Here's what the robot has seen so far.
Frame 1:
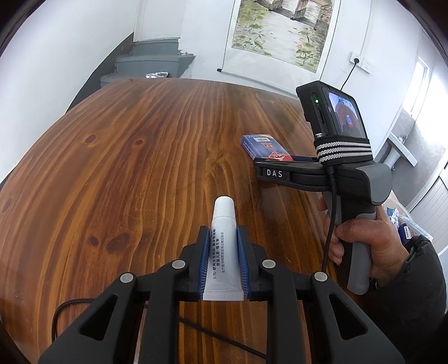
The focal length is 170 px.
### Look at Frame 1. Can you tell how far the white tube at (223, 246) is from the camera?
About 10.0 cm.

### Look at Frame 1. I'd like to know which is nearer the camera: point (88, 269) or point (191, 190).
Point (88, 269).

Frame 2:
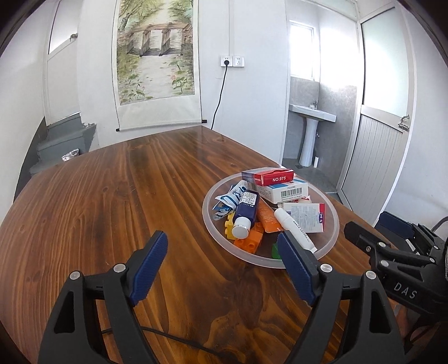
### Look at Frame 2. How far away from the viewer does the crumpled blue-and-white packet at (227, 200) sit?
About 25.8 cm.

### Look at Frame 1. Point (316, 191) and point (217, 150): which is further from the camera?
Point (217, 150).

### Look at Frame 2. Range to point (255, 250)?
About 20.8 cm.

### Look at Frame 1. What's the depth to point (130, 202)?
About 17.7 cm.

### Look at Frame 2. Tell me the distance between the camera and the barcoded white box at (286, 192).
About 23.7 cm.

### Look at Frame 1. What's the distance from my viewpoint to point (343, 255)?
About 13.8 cm.

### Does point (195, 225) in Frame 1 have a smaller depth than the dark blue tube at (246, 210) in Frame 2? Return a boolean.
True

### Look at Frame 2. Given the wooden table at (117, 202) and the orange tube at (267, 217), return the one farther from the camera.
The wooden table.

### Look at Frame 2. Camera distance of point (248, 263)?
About 21.2 cm.

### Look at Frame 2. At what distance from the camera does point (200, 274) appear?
About 19.9 cm.

